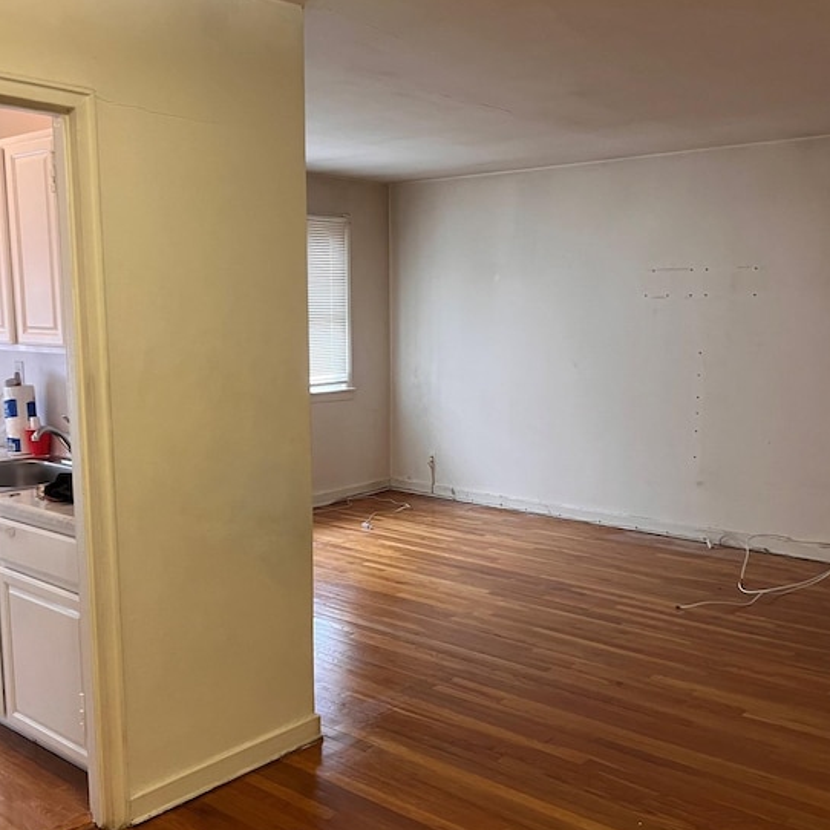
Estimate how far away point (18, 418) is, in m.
4.07
